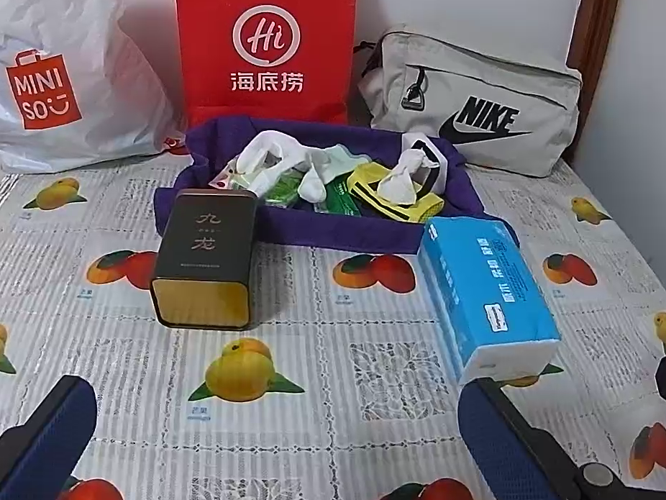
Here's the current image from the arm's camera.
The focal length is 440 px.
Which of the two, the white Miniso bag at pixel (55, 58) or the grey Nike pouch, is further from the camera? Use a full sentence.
Of the white Miniso bag at pixel (55, 58) and the grey Nike pouch, the more remote from the camera is the grey Nike pouch.

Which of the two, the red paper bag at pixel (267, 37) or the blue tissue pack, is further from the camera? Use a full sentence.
Of the red paper bag at pixel (267, 37) and the blue tissue pack, the more remote from the camera is the red paper bag.

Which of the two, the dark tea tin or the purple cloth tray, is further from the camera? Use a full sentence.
Of the dark tea tin and the purple cloth tray, the more remote from the camera is the purple cloth tray.

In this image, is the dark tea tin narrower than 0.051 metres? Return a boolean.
False

